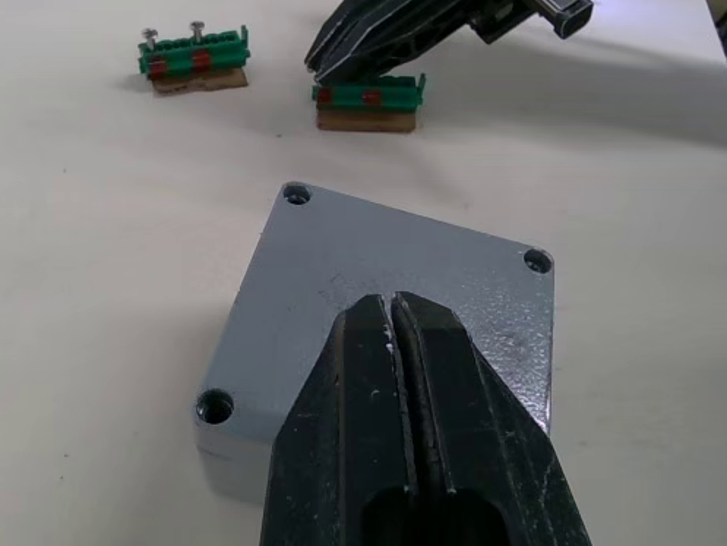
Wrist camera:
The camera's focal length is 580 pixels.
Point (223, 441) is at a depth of 116 millimetres.
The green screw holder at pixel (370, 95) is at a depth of 241 millimetres.
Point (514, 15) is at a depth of 233 millimetres.
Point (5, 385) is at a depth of 157 millimetres.
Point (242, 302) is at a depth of 129 millimetres.
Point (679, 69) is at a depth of 327 millimetres.
